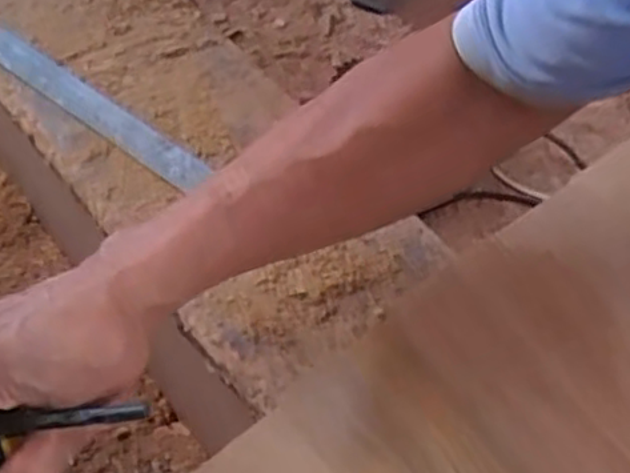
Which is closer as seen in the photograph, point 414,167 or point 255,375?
point 414,167

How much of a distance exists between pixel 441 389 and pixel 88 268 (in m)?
0.209

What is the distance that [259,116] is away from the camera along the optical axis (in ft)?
2.040

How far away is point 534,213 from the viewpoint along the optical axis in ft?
1.772

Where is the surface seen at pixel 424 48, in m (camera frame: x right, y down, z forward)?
(0.053, -0.095, 0.426)

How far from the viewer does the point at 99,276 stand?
0.394 meters

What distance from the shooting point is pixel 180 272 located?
0.391 metres

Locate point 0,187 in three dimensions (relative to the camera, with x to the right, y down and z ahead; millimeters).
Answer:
(-457, -72, 1136)

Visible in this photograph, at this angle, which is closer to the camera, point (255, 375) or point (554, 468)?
point (554, 468)

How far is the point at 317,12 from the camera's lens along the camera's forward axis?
1.560m

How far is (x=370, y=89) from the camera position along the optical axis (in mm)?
421

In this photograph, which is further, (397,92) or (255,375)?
(255,375)

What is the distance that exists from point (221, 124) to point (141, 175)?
0.246 ft

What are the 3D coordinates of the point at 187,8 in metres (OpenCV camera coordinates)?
(-0.107, -0.189, 0.672)

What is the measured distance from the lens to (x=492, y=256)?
515mm

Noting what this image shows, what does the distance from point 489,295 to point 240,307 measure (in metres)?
0.155

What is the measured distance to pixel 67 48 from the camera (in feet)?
2.105

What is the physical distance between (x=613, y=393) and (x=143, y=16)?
1.475 ft

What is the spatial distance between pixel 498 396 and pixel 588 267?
0.112m

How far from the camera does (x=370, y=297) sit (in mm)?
547

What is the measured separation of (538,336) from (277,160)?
0.190 m
